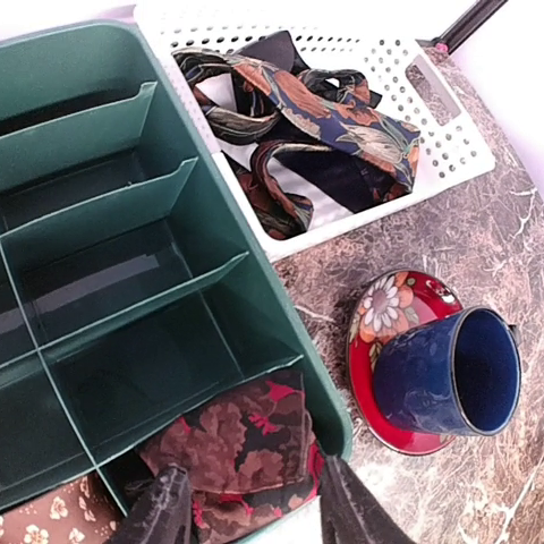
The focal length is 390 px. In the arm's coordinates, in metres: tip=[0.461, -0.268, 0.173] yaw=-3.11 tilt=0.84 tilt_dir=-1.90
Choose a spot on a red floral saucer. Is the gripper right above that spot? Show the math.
Red floral saucer: pixel (406, 299)
Going straight down, the gripper lands at: (196, 454)
Gap right in the image ≈ 0.202 m
Gap up in the image ≈ 0.107 m
Image right, in the arm's axes = (cos(yaw), sin(yaw)) = (cos(-3.11), sin(-3.11)) = (-1.000, -0.032)
Image up, in the arm's axes = (-sin(yaw), cos(yaw)) = (0.032, -1.000)
Move = gap right × image right + gap up × image up = 0.202 × (-1.000, -0.032) + 0.107 × (0.032, -1.000) = (-0.199, -0.113) m
Target = tip + move = (0.461, -0.268) + (-0.199, -0.113) = (0.262, -0.381) m
Distance to move = √((-0.199)² + (-0.113)²) = 0.229 m
Lined up (within 0.02 m)? 0.229 ≥ 0.02, so no
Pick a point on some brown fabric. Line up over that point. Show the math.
Brown fabric: pixel (76, 515)
Going straight down, the gripper lands at: (196, 454)
Gap right in the image ≈ -0.051 m
Gap up in the image ≈ -0.033 m
Image right, in the arm's axes = (cos(yaw), sin(yaw)) = (cos(-3.11), sin(-3.11)) = (-1.000, -0.032)
Image up, in the arm's axes = (-sin(yaw), cos(yaw)) = (0.032, -1.000)
Move = gap right × image right + gap up × image up = -0.051 × (-1.000, -0.032) + (-0.033) × (0.032, -1.000) = (0.050, 0.035) m
Target = tip + move = (0.461, -0.268) + (0.050, 0.035) = (0.511, -0.233) m
Distance to move = √(0.050² + 0.035²) = 0.061 m
Lined up before the move (within 0.02 m)? 0.061 ≥ 0.02, so no
